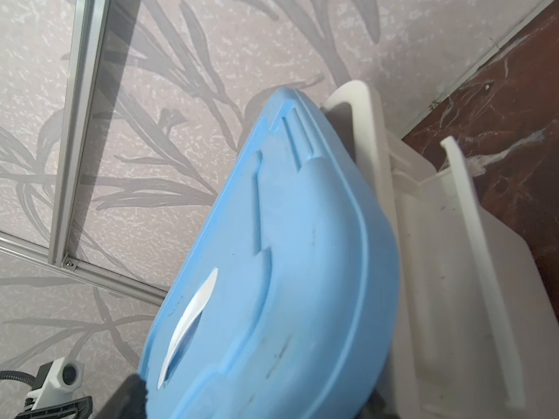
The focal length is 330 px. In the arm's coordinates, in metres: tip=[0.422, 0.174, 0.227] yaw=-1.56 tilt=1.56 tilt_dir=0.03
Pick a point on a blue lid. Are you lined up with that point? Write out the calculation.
Blue lid: pixel (276, 315)
Where the gripper would land, going straight down: (250, 394)
Error right in the picture ≈ 0.015 m
Error up in the picture ≈ 0.015 m
Picture right, in the arm's axes = (cos(yaw), sin(yaw)) = (cos(-1.56), sin(-1.56)) = (0.011, -1.000)
Picture up, in the arm's axes = (-sin(yaw), cos(yaw)) = (1.000, 0.011)
Move = error right * picture right + error up * picture up = 0.015 * (0.011, -1.000) + 0.015 * (1.000, 0.011) = (0.015, -0.015) m
Target = tip + move = (0.422, 0.174) + (0.015, -0.015) = (0.437, 0.159) m
Length of the move = sqrt(0.015^2 + (-0.015)^2) = 0.021 m
Lined up (within 0.02 m)? 0.021 >= 0.02, so no
